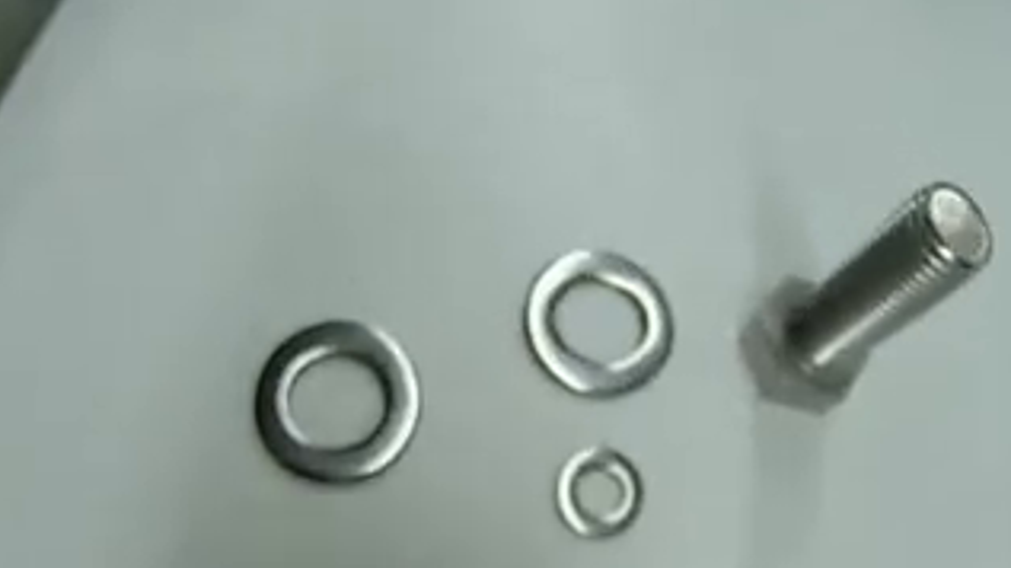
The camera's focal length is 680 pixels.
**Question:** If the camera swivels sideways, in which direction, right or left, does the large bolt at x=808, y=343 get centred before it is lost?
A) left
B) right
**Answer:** B) right

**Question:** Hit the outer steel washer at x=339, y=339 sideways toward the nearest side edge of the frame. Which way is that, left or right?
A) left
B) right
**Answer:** A) left

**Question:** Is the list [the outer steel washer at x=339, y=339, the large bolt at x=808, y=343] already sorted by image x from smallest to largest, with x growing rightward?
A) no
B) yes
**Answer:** B) yes

